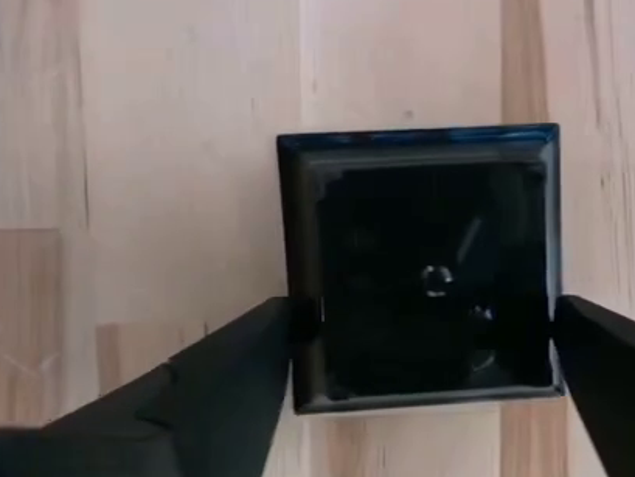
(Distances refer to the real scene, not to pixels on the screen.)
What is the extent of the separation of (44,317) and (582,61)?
0.439 feet

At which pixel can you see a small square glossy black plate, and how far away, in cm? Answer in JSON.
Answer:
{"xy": [419, 244], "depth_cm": 9.7}

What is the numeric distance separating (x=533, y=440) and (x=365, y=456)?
4.0cm

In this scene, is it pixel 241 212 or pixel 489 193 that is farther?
pixel 241 212

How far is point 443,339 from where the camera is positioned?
0.10m

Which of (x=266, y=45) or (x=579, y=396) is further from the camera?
(x=266, y=45)

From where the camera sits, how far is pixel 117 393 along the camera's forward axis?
0.07 m

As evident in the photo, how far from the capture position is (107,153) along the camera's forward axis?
0.379 ft

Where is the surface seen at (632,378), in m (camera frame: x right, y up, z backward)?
(0.049, -0.022, -0.073)

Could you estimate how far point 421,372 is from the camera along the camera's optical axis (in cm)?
10.0

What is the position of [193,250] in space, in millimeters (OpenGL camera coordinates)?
(-27, -3, -116)

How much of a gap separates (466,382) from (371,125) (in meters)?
0.06

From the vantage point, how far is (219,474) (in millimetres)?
73

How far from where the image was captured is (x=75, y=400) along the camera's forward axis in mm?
121

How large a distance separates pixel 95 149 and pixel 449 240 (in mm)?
79

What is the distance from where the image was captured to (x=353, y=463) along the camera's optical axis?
0.12m

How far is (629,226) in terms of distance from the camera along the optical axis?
109 millimetres
